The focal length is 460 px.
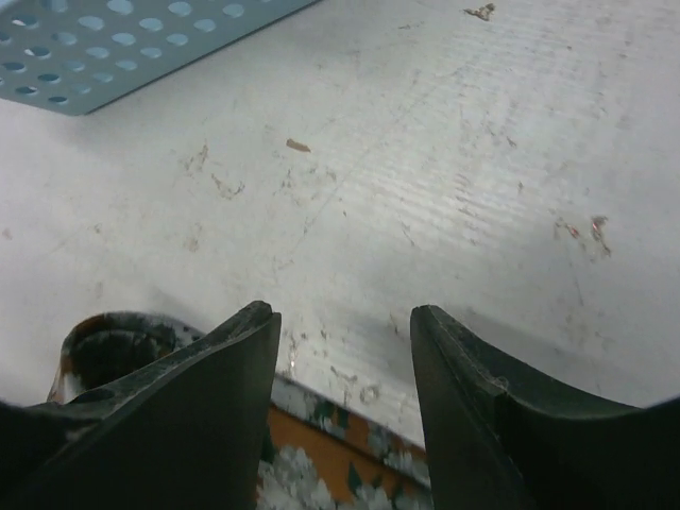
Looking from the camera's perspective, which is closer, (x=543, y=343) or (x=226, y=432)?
(x=226, y=432)

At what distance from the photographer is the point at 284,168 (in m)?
0.209

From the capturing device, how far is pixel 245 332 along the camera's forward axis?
11.2 cm

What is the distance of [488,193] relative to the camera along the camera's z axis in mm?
178

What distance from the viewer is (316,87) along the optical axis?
0.204 metres

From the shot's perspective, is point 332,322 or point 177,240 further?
point 177,240

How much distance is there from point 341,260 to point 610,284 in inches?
4.08

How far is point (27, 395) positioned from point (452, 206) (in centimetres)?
26.3

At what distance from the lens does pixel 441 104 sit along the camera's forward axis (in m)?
0.184

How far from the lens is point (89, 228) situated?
0.827 feet

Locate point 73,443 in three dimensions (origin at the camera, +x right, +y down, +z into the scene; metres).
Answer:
(-0.027, 0.019, 0.047)

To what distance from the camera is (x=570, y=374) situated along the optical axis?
16.7cm

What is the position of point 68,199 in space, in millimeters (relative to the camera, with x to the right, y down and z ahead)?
(-151, -31, 258)

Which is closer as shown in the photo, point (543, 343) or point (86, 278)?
point (543, 343)

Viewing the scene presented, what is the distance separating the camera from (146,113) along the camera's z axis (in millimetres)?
239

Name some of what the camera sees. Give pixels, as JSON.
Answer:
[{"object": "tie", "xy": [328, 458]}]

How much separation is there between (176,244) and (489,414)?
0.195 m

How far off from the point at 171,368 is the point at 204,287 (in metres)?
0.139
